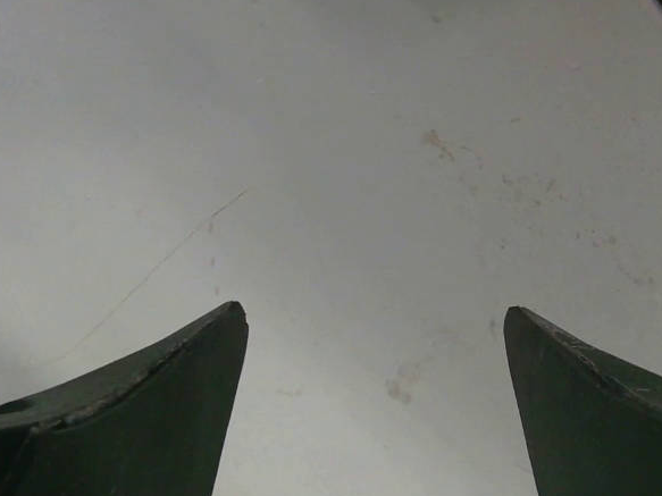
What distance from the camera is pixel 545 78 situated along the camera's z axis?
29.7 centimetres

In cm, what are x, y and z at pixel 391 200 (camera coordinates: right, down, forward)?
(3.6, -2.8, 28.8)

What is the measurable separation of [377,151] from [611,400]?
228 mm

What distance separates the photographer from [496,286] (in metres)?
0.295

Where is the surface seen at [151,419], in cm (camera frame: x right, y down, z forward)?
(-3.0, 2.9, 8.6)

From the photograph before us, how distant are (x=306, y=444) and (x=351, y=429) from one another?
1.08 inches

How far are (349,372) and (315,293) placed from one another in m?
0.051

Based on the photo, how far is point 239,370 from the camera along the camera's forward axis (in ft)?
0.448

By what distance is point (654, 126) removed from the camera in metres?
0.306

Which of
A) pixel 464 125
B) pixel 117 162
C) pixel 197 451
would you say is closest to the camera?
pixel 197 451

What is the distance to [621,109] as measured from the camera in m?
0.303

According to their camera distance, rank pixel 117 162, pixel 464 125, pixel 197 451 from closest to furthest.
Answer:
pixel 197 451 → pixel 117 162 → pixel 464 125

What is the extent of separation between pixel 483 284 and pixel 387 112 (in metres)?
0.119

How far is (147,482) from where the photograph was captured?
84 mm

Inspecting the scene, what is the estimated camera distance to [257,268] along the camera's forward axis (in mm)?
280

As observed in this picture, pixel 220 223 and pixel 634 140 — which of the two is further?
pixel 634 140

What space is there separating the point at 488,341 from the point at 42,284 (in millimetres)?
253

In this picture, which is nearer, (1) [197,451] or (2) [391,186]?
(1) [197,451]

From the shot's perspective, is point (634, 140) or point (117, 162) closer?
point (117, 162)

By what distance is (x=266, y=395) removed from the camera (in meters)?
0.281

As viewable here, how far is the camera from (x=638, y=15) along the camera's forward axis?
0.996 ft

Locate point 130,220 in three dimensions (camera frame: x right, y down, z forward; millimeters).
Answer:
(-107, -14, 273)

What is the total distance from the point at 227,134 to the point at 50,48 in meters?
0.097
